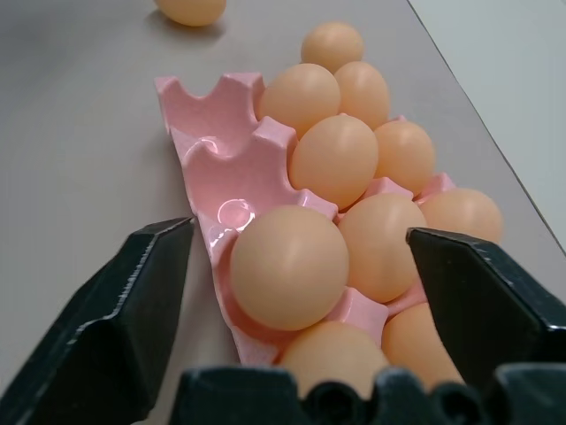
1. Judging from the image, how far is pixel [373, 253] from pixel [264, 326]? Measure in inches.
2.0
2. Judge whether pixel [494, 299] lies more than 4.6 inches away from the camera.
no
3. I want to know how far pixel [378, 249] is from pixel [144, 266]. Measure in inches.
3.6
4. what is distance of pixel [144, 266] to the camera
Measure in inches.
2.6
